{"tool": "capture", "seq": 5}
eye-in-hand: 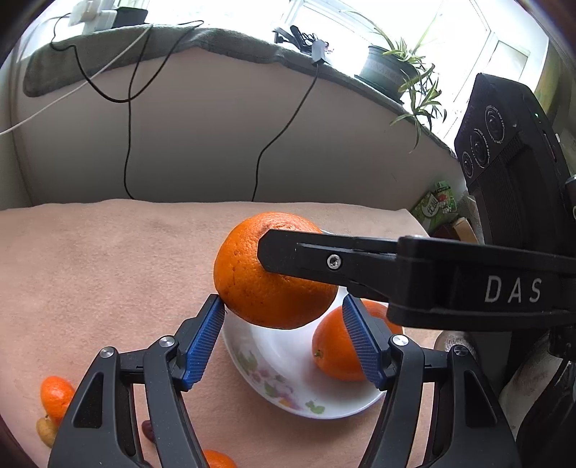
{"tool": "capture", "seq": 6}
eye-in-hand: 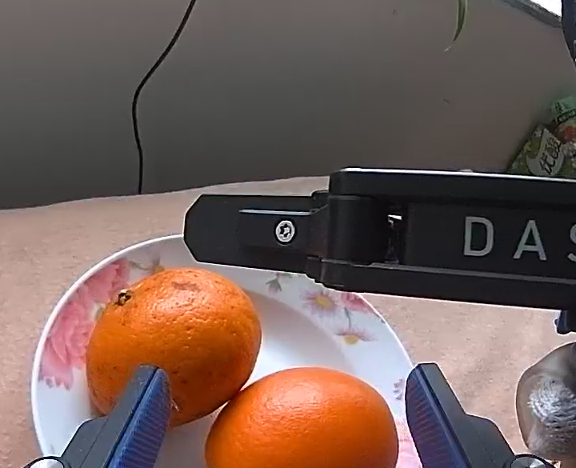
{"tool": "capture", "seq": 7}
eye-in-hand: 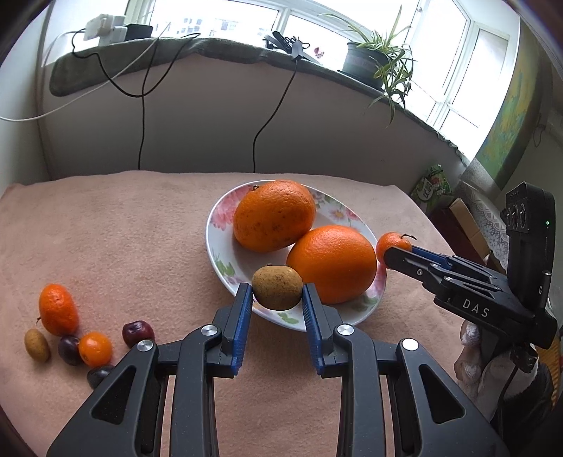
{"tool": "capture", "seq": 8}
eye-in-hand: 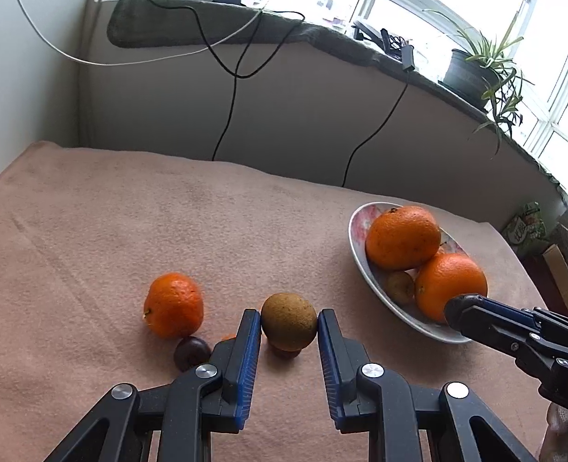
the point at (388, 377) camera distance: 7.1 cm
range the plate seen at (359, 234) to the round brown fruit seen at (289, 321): 17.0 cm
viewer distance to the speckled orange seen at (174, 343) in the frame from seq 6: 16.1 cm
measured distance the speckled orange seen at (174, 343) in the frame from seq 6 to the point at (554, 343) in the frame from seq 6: 30.9 cm
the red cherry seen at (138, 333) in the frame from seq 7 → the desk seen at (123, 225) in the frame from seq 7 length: 12.2 cm
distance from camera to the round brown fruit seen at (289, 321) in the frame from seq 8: 11.0 cm
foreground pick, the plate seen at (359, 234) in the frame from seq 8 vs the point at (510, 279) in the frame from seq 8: The plate seen at (359, 234) in the frame from seq 8
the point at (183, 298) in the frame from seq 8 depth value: 14.9 cm
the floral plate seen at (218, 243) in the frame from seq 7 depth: 17.2 cm
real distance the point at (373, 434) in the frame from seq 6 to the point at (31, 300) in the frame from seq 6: 17.9 cm
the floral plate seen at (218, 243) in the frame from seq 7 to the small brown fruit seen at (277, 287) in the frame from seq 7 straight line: 8.0 cm
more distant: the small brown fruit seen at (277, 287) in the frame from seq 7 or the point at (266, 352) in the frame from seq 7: The point at (266, 352) in the frame from seq 7
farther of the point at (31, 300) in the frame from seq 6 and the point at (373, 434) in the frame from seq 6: The point at (31, 300) in the frame from seq 6
